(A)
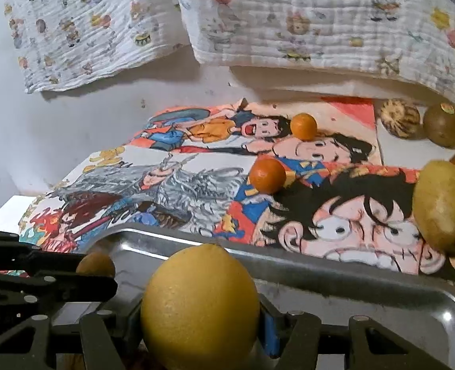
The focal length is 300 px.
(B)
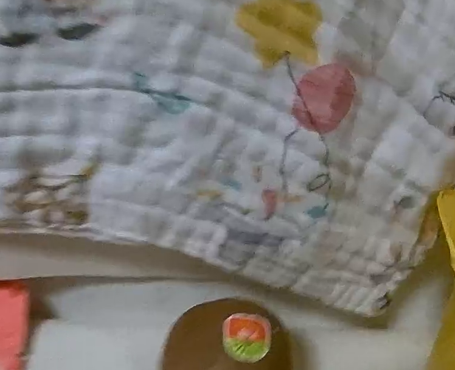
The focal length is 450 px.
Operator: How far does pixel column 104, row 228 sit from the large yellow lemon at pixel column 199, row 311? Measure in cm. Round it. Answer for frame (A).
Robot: 20 centimetres.
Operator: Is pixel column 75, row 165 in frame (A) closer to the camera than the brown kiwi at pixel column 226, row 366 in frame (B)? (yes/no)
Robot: No.
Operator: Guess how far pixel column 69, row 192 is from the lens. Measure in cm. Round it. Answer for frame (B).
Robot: 16 centimetres.
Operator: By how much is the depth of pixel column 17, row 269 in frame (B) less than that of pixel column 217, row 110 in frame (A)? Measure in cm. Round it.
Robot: 29 centimetres.
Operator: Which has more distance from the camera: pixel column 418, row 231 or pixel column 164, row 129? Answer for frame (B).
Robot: Pixel column 418, row 231.
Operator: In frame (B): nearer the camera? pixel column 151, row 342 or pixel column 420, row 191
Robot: Pixel column 420, row 191.
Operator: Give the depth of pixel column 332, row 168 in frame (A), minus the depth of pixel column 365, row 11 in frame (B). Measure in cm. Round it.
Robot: 15 centimetres.
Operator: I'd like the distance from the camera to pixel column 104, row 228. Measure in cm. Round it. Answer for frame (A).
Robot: 26 centimetres.
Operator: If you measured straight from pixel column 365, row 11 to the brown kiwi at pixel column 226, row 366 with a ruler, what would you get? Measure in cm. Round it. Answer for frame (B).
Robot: 14 centimetres.
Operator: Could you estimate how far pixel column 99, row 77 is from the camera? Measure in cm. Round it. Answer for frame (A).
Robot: 53 centimetres.
